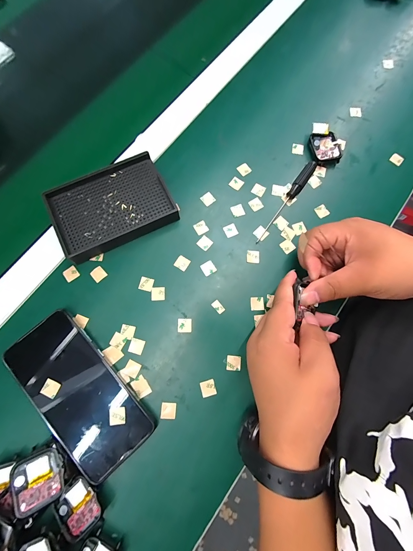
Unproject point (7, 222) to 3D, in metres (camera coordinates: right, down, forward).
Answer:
(-0.271, -0.073, 0.338)

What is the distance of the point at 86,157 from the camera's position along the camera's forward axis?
0.392m

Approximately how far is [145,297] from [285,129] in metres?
0.301

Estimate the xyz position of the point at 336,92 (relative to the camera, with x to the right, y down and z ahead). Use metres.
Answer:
(0.189, -0.266, 0.360)

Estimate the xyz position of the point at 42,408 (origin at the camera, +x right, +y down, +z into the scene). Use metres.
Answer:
(-0.163, 0.131, 0.245)

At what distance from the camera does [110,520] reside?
0.240 m

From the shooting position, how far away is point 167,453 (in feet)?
0.838

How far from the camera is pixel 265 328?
0.216 meters

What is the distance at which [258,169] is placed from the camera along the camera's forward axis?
1.087 ft

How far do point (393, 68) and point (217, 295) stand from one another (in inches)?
17.35

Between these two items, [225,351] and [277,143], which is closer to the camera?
[225,351]

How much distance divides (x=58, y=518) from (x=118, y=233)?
28.3 centimetres

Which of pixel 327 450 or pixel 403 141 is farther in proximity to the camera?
pixel 403 141

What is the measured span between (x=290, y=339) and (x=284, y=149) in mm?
265

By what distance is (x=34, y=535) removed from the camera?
21.7cm

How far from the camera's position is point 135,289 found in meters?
0.290

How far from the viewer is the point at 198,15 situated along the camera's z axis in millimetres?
413

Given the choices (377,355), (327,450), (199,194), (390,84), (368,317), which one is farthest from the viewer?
(390,84)

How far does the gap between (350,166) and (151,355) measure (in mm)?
355

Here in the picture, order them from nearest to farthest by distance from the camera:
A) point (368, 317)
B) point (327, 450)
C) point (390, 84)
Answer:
point (327, 450), point (368, 317), point (390, 84)

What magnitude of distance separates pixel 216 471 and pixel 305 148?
0.404m

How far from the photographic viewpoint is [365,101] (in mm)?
360

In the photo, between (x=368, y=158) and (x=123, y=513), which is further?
(x=368, y=158)
